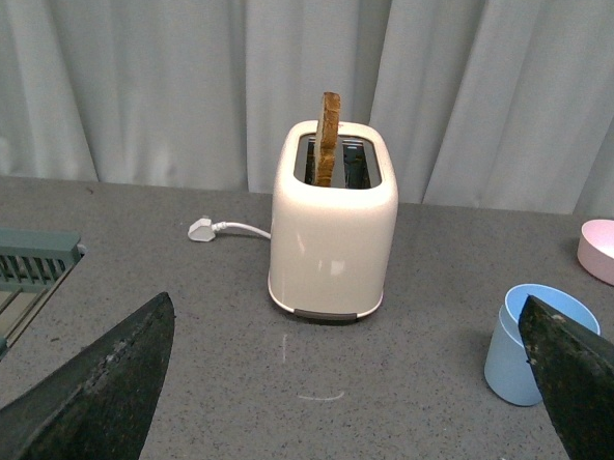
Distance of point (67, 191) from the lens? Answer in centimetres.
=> Roughly 70.9 centimetres.
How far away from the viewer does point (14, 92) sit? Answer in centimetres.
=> Roughly 66.4 centimetres.
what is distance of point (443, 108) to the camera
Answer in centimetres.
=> Roughly 63.8 centimetres.
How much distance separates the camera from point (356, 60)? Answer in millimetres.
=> Roughly 616 millimetres.
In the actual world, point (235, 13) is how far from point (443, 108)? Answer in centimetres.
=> Roughly 33.9 centimetres.
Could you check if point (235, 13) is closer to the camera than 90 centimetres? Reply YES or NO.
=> YES.
